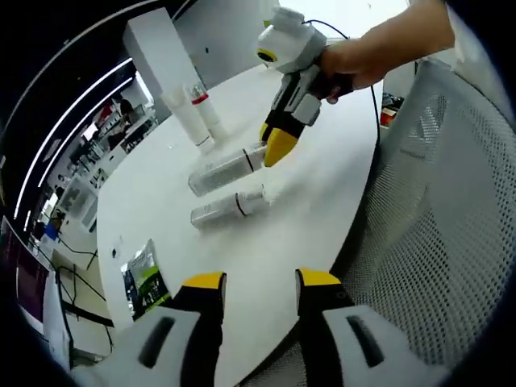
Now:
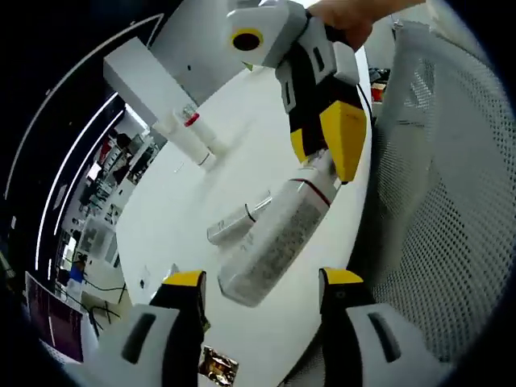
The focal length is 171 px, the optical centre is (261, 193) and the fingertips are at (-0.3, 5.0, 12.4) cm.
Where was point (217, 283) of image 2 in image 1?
[192, 267]
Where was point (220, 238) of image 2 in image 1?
[203, 222]
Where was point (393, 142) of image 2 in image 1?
[392, 166]
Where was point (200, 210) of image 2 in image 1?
[188, 191]
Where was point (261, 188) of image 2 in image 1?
[256, 181]
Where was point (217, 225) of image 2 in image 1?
[203, 208]
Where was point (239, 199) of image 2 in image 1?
[230, 187]
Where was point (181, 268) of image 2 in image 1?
[158, 245]
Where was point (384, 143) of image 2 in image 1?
[383, 165]
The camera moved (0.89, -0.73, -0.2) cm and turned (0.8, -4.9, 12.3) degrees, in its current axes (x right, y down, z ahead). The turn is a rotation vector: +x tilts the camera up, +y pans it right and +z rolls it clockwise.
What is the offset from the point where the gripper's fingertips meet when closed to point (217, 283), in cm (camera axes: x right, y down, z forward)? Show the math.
Same point in image 1: (192, 267)
Lens distortion: too large to triangulate
Depth by eye ~ 22.7 cm
Right of the camera ~ -6.7 cm
Down from the camera ~ 13.6 cm
Offset = (right, down, depth) - fingertips = (-6.7, 13.6, 22.7) - (-0.3, 5.0, 12.4) = (-6.4, 8.6, 10.3) cm
Is that point where the fingertips would close? no
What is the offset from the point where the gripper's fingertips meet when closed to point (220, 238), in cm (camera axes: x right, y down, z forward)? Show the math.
Same point in image 1: (203, 222)
Lens distortion: small
With the camera's turn undone = (203, 222) rotated by (-0.8, 4.9, -12.3) degrees = (226, 234)
Disparity in x = 226 - 220 = 6 px, too small to triangulate
Depth by eye ~ 24.9 cm
Right of the camera ~ -6.2 cm
Down from the camera ~ 6.8 cm
Offset = (right, down, depth) - fingertips = (-6.2, 6.8, 24.9) - (-0.3, 5.0, 12.4) = (-5.9, 1.8, 12.5) cm
Is that point where the fingertips would close? no
